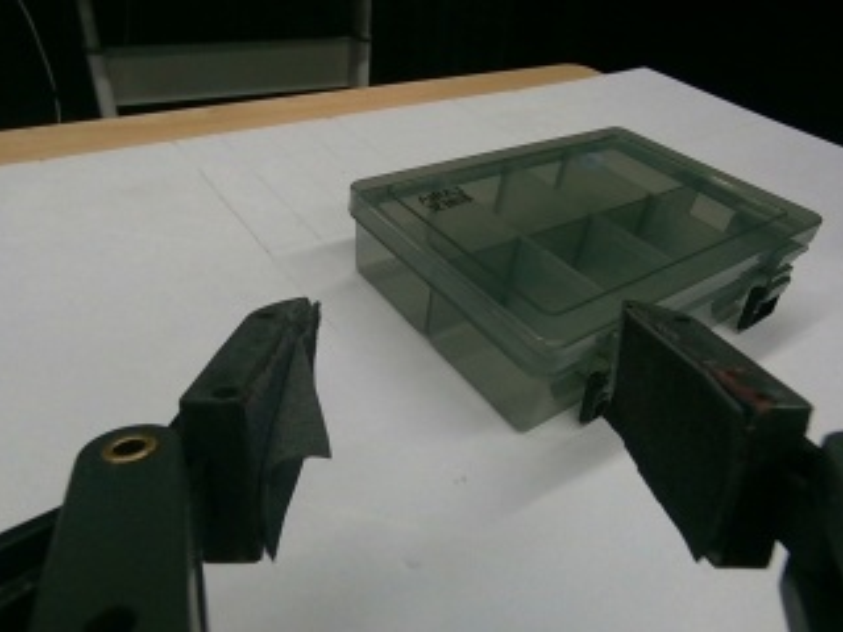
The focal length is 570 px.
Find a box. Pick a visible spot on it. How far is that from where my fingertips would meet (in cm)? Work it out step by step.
Where the fingertips would meet: pixel (457, 354), depth ≈ 11.4 cm
Box: pixel (515, 238), depth ≈ 25.2 cm
Forward = object depth − fingertip depth = 25.2 − 11.4 = 13.8 cm
Right of the fingertips ≈ 3.7 cm
Down from the fingertips ≈ -4.2 cm
Straight-line distance = √(forward² + right² + down²) = √(13.8² + 3.7² + (-4.2)²) = 14.9 cm
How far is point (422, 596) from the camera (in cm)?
16.8
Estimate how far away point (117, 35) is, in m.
1.510
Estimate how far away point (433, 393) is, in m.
0.233
